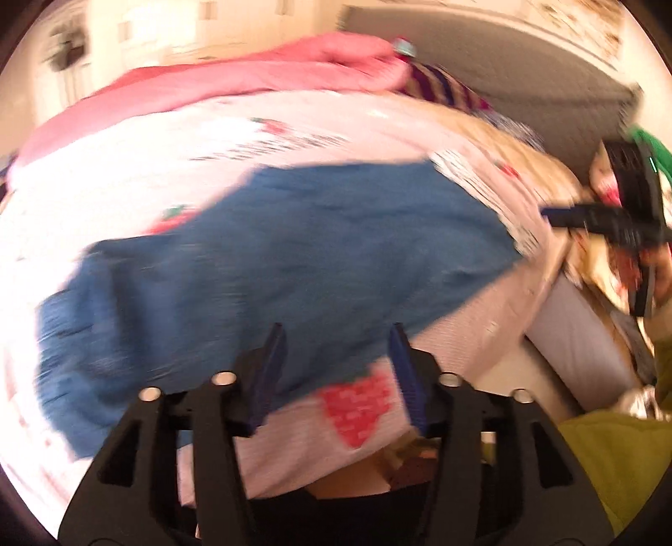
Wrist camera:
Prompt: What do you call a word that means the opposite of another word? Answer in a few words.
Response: an antonym

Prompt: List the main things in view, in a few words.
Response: bed, blue garment, pink bedding, grey headboard, black grippers, white cabinets

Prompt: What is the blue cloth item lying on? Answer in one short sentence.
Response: The blue cloth item is lying on a bed with a pale pink patterned cover.

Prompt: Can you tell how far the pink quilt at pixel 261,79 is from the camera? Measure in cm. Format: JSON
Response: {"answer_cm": 58.6}

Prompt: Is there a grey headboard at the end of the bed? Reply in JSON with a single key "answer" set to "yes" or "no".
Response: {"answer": "yes"}

